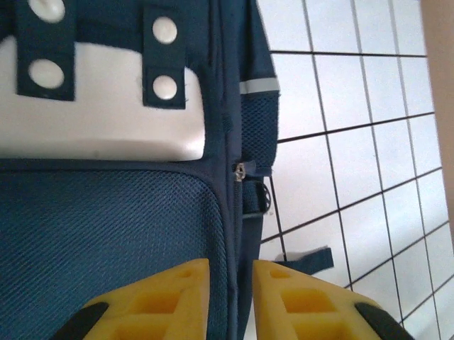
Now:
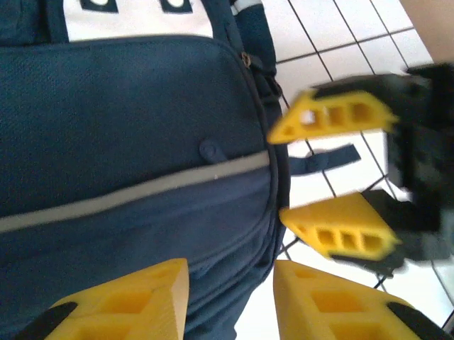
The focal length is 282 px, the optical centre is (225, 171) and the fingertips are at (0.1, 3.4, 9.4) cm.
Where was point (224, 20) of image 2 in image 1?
[226, 123]
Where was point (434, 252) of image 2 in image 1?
out of view
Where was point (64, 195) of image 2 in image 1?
out of view
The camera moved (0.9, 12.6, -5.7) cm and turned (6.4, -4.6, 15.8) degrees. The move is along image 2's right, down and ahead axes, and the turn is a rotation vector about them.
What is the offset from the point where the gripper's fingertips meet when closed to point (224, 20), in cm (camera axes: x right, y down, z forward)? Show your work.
In image 1: (226, 123)
Lens distortion: small
Without the rotation = (226, 123) rotated by (-6.4, 4.6, -15.8) degrees = (240, 153)
Disparity in y = 153 - 20 = 133 px
Pixels from centre = 153 - 171 = -18 px
Depth = (focal length · move down - pixels from centre · move ahead) / disparity = (282 · 12.6 - (-18) · (-5.7)) / 133 = (3553.2 - 102.6) / 133 = 3450.6 / 133 = 25.9 cm
Right of the camera ≈ -0.1 cm
Down from the camera ≈ -14.1 cm
From the fingertips = (right, down, depth) - fingertips = (-0.1, -14.1, 25.9) - (0.1, 3.4, 9.4) = (-0.2, -17.5, 16.5) cm
Between the fingers? no
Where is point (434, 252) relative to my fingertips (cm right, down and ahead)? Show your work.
In image 1: out of view, so can't triangulate
Estimated depth ≈ 14.2 cm
Right of the camera ≈ 10.7 cm
Down from the camera ≈ 4.1 cm
From the fingertips = (right, down, depth) - fingertips = (10.7, 4.1, 14.2) - (0.1, 3.4, 9.4) = (10.6, 0.7, 4.8) cm
Between the fingers? no
